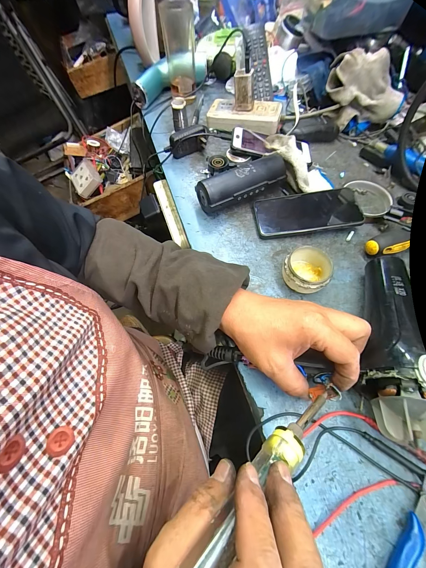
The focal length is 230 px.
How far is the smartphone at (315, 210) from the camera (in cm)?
37.4
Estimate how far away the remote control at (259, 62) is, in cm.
49.9
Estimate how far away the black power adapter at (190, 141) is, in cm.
45.5
